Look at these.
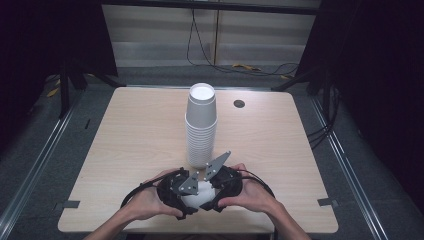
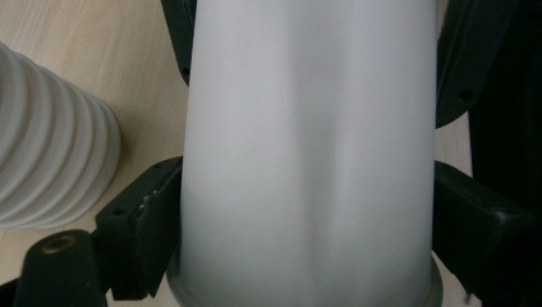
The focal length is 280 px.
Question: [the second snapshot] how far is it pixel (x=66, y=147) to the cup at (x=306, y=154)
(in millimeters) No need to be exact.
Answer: 132 mm

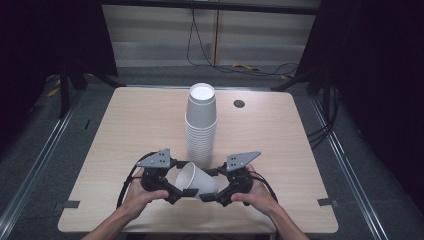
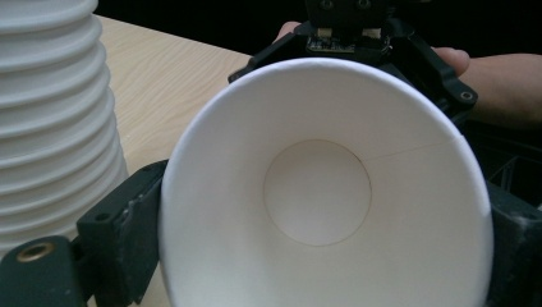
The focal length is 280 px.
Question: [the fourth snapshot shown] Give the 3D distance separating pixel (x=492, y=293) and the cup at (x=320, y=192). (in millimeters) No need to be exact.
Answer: 51 mm

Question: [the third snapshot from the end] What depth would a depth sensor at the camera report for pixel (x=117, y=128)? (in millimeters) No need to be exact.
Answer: 171 mm

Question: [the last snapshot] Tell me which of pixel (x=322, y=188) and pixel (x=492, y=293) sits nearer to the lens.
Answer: pixel (x=492, y=293)

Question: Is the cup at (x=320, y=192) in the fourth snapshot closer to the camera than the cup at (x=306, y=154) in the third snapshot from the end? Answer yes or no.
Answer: no

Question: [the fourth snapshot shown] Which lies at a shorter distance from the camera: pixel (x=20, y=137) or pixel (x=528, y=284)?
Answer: pixel (x=528, y=284)

